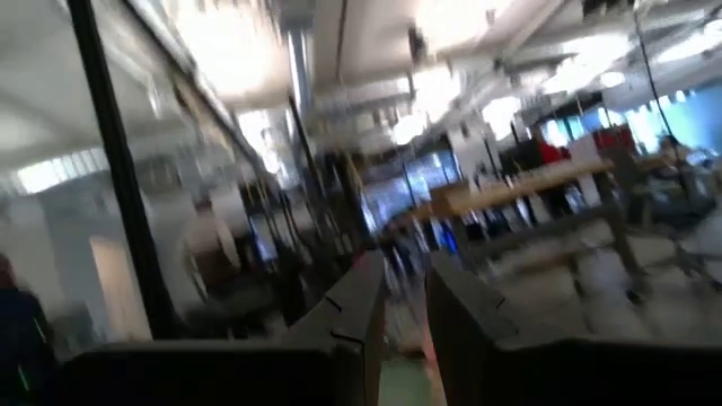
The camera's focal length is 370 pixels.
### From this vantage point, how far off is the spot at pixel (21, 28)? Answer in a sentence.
In camera coordinates, the spot at pixel (21, 28) has a depth of 2.391 m.

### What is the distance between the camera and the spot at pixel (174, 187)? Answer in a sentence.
The spot at pixel (174, 187) appears at a camera distance of 3.890 m.

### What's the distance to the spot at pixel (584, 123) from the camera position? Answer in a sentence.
Looking through the camera, the spot at pixel (584, 123) is about 4.770 m away.

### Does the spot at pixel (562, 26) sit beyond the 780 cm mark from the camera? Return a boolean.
false

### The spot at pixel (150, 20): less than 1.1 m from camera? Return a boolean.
false

